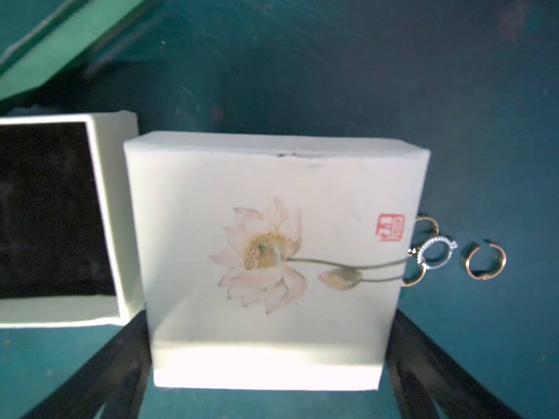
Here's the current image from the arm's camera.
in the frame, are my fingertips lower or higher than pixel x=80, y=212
Lower

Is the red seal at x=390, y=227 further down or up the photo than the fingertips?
Up

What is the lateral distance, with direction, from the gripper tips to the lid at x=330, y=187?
0.019 m to the right

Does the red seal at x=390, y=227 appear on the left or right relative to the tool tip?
Right

